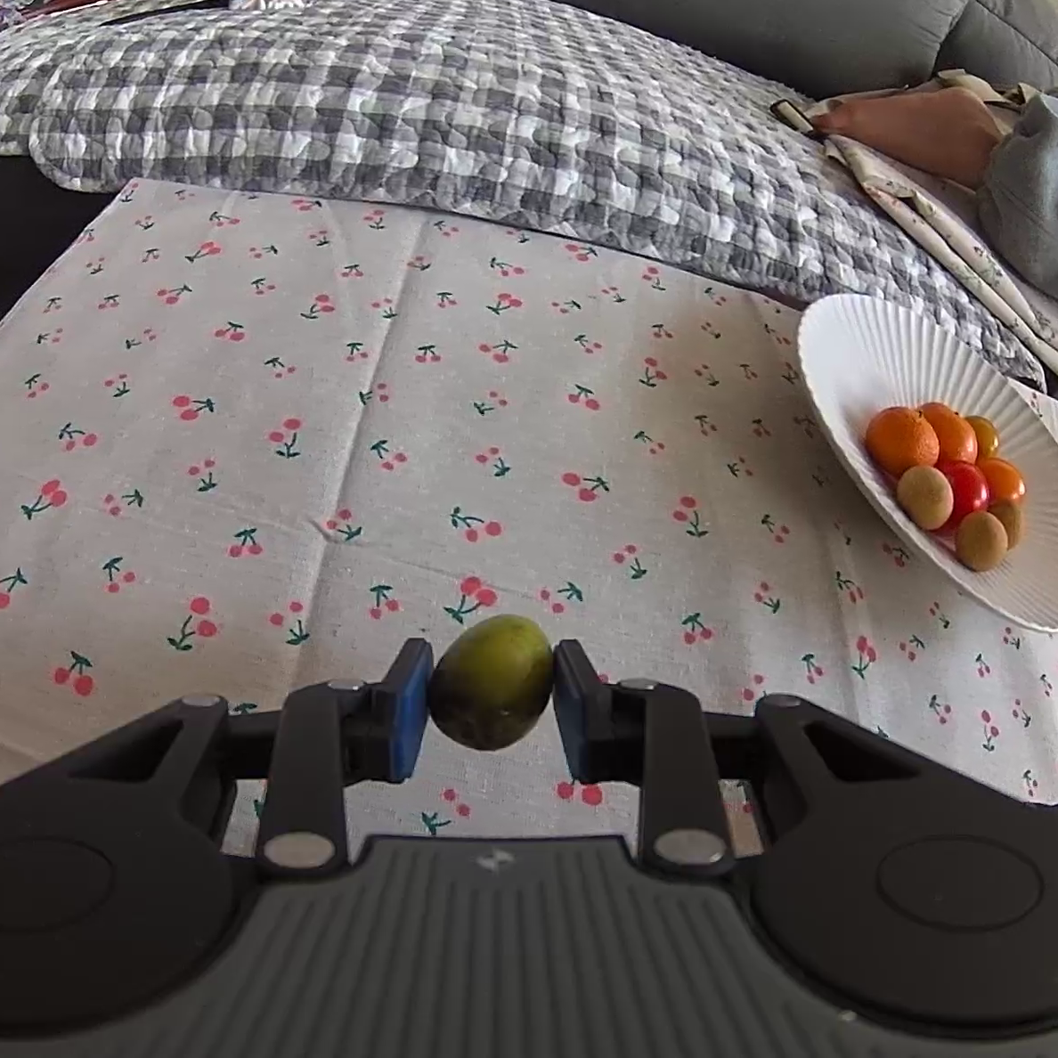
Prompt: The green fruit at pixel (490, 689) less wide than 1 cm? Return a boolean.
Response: False

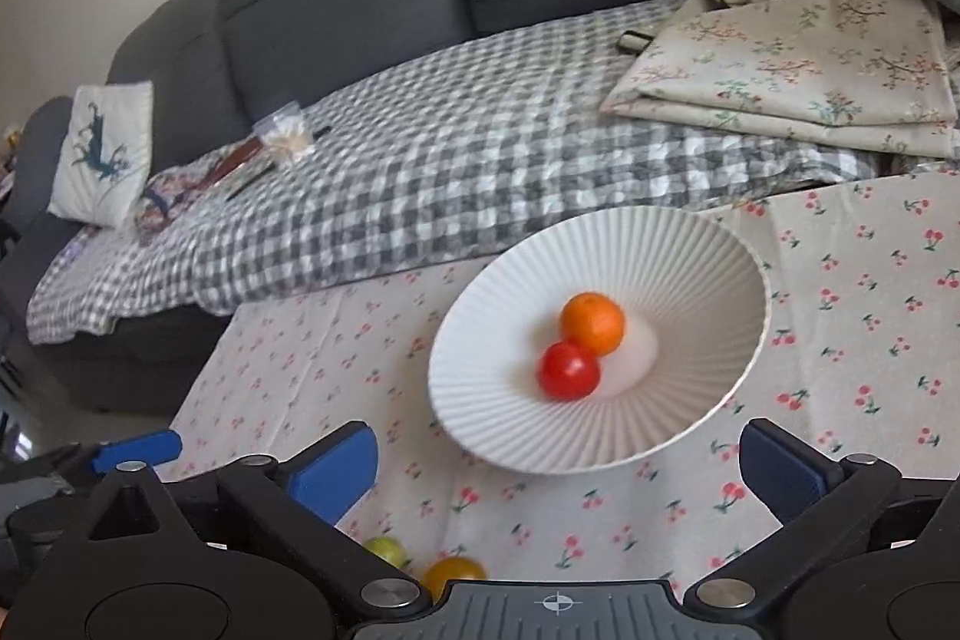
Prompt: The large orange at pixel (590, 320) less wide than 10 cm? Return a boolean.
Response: True

